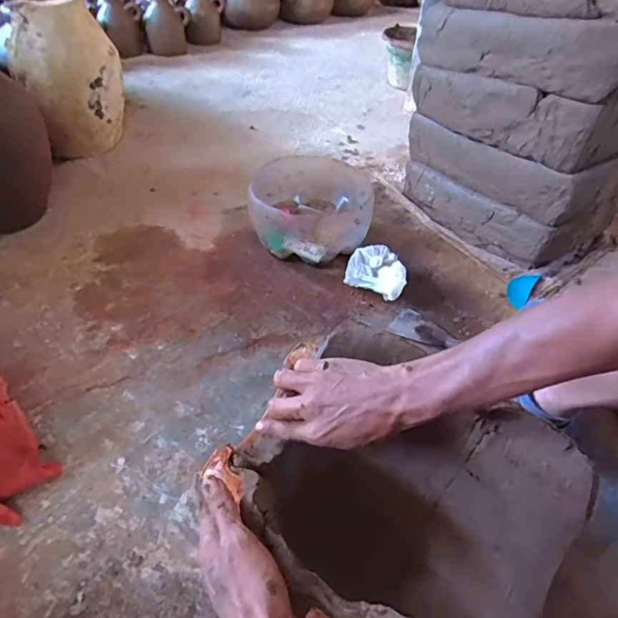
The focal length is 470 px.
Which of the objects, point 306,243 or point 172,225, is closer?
point 306,243

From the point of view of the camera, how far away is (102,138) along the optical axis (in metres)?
1.171

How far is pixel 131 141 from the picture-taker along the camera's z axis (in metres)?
1.303

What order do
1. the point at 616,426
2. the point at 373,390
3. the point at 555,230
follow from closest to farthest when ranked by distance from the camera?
the point at 373,390 → the point at 616,426 → the point at 555,230

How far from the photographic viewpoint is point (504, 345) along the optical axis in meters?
0.395

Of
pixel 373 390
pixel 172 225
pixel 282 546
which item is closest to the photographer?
pixel 282 546

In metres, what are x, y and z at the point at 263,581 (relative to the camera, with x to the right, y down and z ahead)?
(-0.034, 0.204, 0.352)

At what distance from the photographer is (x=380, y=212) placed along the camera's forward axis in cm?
111.4

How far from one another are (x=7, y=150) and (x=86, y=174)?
29.5 centimetres

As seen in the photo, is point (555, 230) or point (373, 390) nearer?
point (373, 390)

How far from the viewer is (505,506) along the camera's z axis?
50.2 cm

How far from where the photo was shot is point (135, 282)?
867 millimetres

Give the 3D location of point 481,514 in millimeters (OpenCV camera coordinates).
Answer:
(189, 225, 513)

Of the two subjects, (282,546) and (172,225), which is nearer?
(282,546)

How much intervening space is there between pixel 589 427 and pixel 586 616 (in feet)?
0.817

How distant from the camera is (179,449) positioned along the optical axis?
2.072 ft

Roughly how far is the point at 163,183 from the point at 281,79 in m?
0.816

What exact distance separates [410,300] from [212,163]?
708 millimetres

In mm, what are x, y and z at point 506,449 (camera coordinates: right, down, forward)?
(208, 148, 495)

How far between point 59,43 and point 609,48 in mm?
1050

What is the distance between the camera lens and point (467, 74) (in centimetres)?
82.9

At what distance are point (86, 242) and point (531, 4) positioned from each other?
0.876 meters

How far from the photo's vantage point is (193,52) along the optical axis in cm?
189.8
